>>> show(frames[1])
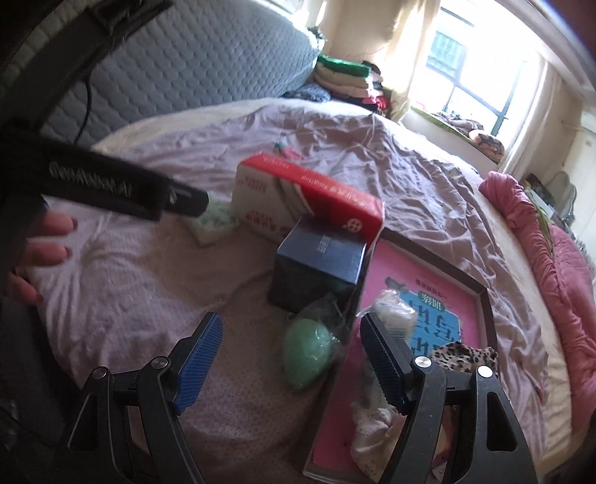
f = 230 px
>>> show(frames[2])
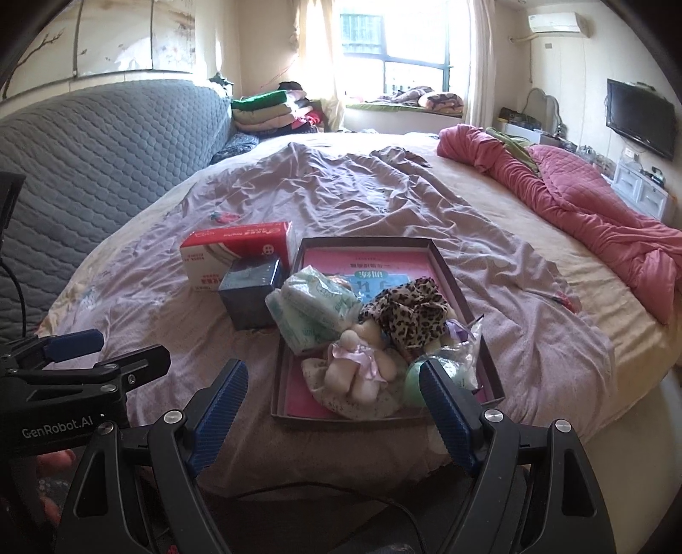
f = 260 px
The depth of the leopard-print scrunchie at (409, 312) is 10 inches.
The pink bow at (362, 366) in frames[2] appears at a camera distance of 9 inches.
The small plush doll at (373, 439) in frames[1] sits 5 inches from the camera.
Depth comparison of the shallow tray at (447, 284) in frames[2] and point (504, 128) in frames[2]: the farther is point (504, 128) in frames[2].
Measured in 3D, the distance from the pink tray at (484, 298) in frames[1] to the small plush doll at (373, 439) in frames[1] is 12 inches.
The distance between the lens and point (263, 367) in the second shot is 11 inches.
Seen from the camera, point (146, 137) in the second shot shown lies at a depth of 28 inches.
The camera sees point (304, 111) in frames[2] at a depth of 76 inches.
